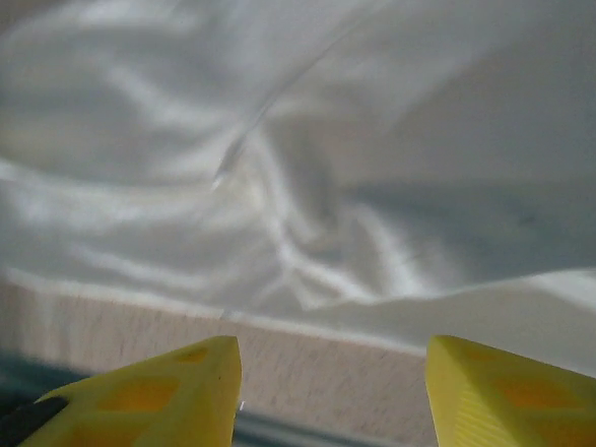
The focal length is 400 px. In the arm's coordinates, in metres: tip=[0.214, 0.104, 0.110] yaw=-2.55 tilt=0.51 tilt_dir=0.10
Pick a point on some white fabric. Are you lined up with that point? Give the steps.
White fabric: at (393, 152)
Going straight down, the gripper lands at: (430, 237)
Error right in the picture ≈ -0.018 m
Error up in the picture ≈ 0.038 m
Picture right, in the arm's axes = (cos(yaw), sin(yaw)) = (cos(-2.55), sin(-2.55)) = (-0.830, -0.558)
Picture up, in the arm's axes = (-sin(yaw), cos(yaw)) = (0.558, -0.830)
Move = error right × picture right + error up × picture up = -0.018 × (-0.830, -0.558) + 0.038 × (0.558, -0.830) = (0.036, -0.021) m
Goal = tip + move = (0.214, 0.104) + (0.036, -0.021) = (0.250, 0.083) m
Length of the move = √(0.036² + (-0.021)²) = 0.042 m
Lined up (within 0.02 m)? 0.042 ≥ 0.02, so no
